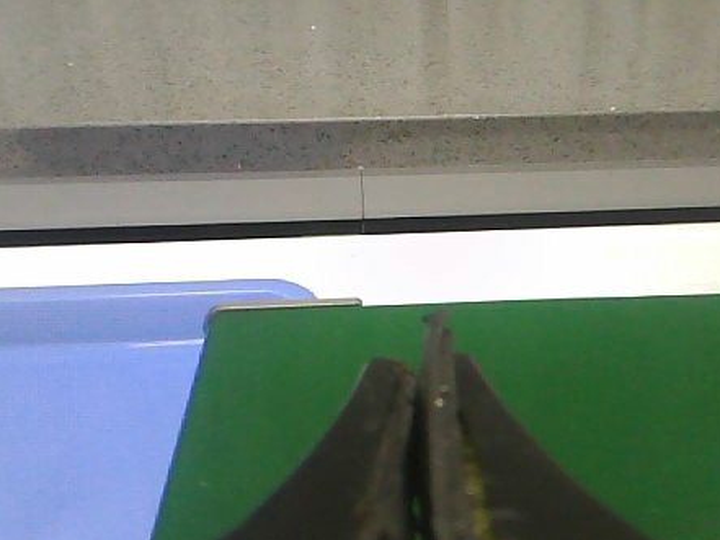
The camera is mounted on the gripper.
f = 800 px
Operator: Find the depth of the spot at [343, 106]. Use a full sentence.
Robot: The camera is separated from the spot at [343, 106] by 55.6 centimetres.
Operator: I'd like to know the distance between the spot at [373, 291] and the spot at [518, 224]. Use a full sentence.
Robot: The spot at [373, 291] and the spot at [518, 224] are 13.2 centimetres apart.
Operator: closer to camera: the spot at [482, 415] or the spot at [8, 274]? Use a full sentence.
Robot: Comparing how far the spot at [482, 415] and the spot at [8, 274] are from the camera, the nearer is the spot at [482, 415].
